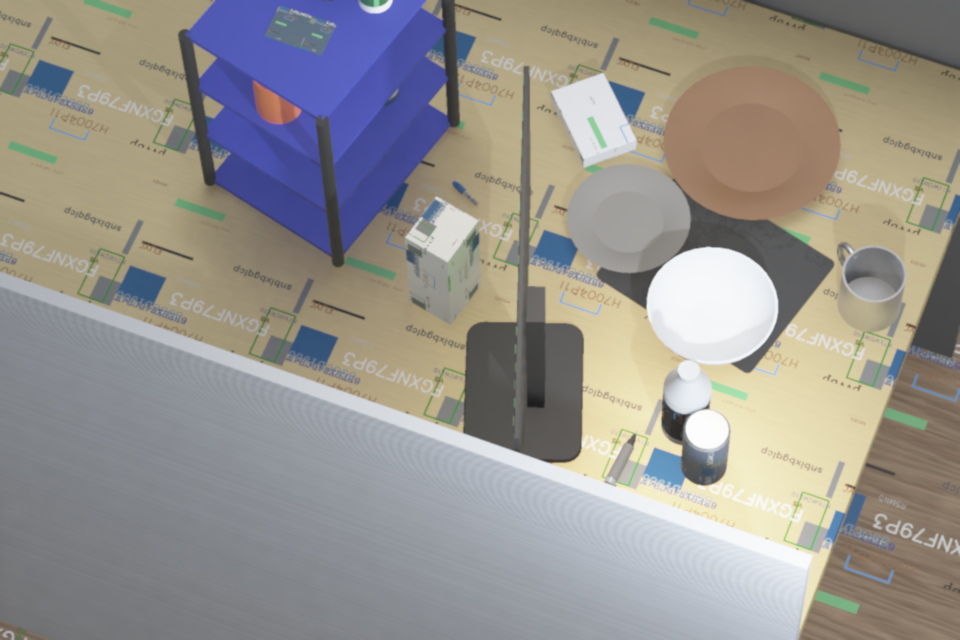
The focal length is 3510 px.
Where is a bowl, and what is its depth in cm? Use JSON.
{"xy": [712, 306], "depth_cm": 509.1}
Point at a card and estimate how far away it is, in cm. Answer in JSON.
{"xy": [300, 30], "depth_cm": 484.1}
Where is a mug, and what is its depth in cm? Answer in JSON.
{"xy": [870, 287], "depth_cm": 510.2}
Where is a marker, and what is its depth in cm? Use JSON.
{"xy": [621, 461], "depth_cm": 496.9}
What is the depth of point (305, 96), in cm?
479.3
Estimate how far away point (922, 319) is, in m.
6.012
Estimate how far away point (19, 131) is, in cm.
525.1
